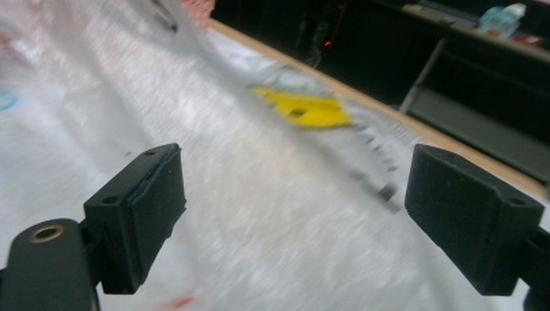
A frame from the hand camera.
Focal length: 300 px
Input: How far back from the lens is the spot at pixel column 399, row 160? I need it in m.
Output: The spot at pixel column 399, row 160 lies at roughly 0.355m from the camera.
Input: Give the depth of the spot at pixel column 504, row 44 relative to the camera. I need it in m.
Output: Judging by eye, the spot at pixel column 504, row 44 is 0.929m from the camera.
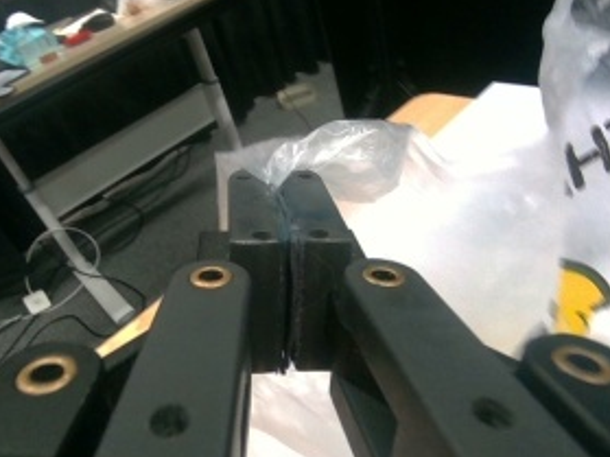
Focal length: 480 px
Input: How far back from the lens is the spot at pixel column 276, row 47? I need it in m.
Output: The spot at pixel column 276, row 47 lies at roughly 2.318m from the camera.
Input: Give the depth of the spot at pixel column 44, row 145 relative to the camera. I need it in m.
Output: Judging by eye, the spot at pixel column 44, row 145 is 1.384m from the camera.
